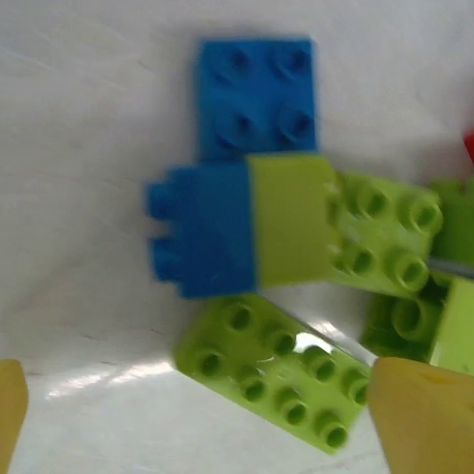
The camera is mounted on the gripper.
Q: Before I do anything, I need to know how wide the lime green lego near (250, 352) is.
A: 1.2 in
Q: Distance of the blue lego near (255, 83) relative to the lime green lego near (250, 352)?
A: 3.0 in
